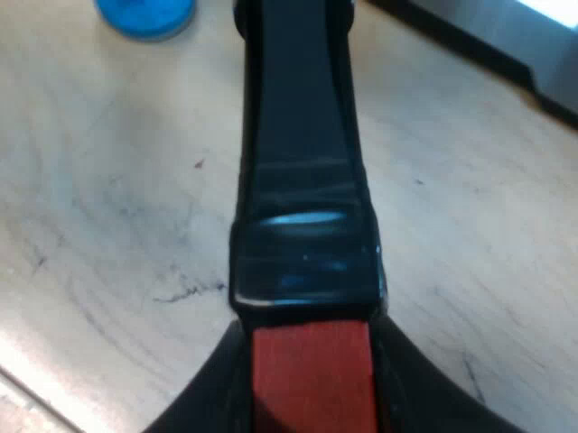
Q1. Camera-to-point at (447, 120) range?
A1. 27.3cm.

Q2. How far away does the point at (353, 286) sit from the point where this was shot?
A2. 8.8cm.

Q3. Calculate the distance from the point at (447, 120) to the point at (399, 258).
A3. 7.6cm.

